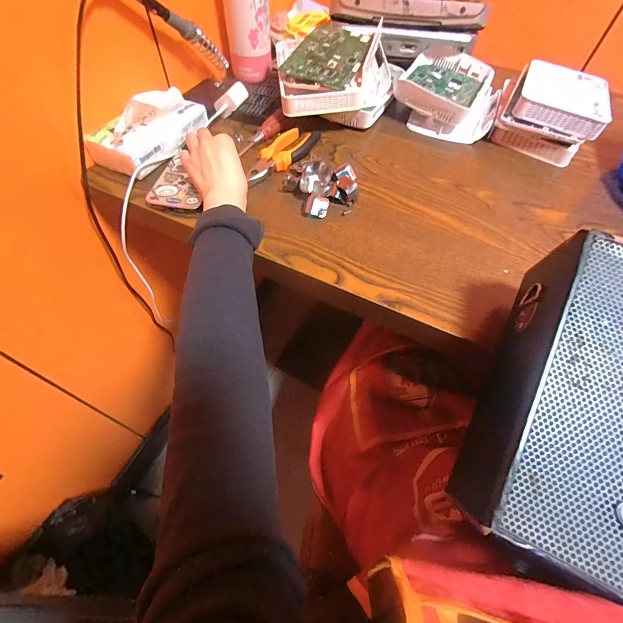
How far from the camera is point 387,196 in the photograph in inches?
17.51

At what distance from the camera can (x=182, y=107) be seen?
0.47 metres

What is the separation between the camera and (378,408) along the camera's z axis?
1.508ft

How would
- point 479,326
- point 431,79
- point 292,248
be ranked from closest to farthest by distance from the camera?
1. point 479,326
2. point 292,248
3. point 431,79

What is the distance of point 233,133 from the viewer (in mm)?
510

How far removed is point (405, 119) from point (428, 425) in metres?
0.48

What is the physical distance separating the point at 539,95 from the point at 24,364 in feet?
2.90

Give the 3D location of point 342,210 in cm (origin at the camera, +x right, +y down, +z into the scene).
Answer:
(4.0, -12.9, 42.2)

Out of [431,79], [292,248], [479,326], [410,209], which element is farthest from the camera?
[431,79]

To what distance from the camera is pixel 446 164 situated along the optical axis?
49.1 centimetres

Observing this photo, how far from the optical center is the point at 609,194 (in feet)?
1.52

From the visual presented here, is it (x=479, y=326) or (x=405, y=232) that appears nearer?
(x=479, y=326)

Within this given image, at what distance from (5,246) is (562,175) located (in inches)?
30.46

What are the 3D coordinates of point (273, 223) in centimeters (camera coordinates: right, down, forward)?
(-4.6, -10.8, 40.7)

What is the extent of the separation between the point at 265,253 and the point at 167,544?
27.9cm

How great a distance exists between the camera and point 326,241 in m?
0.40

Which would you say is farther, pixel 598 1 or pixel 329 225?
pixel 598 1

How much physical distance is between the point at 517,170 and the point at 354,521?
53.4 cm

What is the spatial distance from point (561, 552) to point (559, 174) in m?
0.50

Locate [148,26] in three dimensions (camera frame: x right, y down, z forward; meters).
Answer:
(-0.222, -0.388, 0.449)

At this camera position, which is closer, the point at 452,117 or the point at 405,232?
the point at 405,232

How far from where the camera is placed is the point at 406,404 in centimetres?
45.4

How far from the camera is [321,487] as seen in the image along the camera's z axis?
0.50 metres
